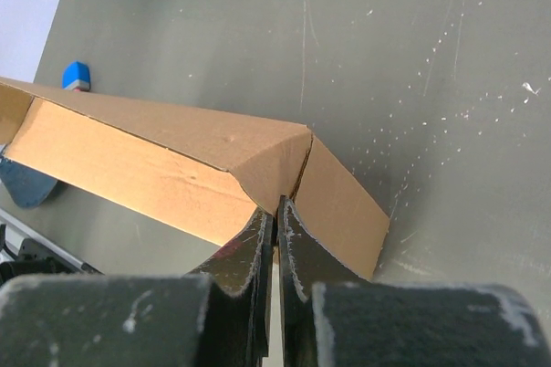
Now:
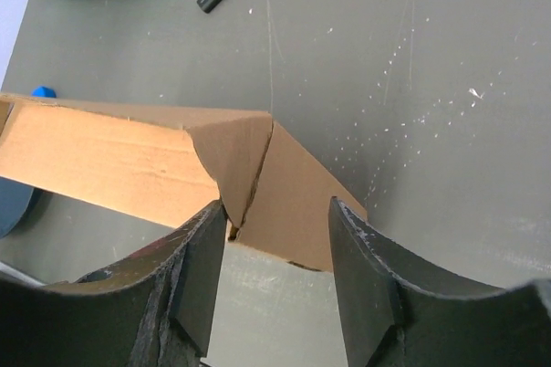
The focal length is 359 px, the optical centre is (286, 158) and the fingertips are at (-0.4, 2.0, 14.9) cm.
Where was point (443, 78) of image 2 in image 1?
[494, 69]
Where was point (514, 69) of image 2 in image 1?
out of view
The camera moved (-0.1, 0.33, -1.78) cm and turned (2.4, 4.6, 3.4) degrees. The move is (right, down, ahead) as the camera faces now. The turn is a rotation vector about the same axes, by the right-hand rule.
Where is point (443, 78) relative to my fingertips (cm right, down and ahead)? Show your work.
Same point in image 1: (494, 69)
Lens distortion: small
Without the rotation = (494, 69) rotated by (-2.4, -4.6, -3.4) degrees = (451, 77)
Disparity in x = 451 − 443 = 8 px, too small to triangulate
Estimated depth ≈ 32.6 cm
Right of the camera ≈ 14.4 cm
Down from the camera ≈ -7.4 cm
Offset = (right, down, depth) − fingertips = (14.4, -7.4, 32.6) − (-0.4, 2.0, 14.9) = (14.8, -9.4, 17.7) cm
Would closing now pinch that exact spot? no
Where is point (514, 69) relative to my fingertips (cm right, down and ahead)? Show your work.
Same point in image 1: out of view, so can't triangulate
Estimated depth ≈ 30.3 cm
Right of the camera ≈ 19.5 cm
Down from the camera ≈ -7.6 cm
Offset = (right, down, depth) − fingertips = (19.5, -7.6, 30.3) − (-0.4, 2.0, 14.9) = (19.9, -9.6, 15.4) cm
Would closing now pinch that exact spot? no
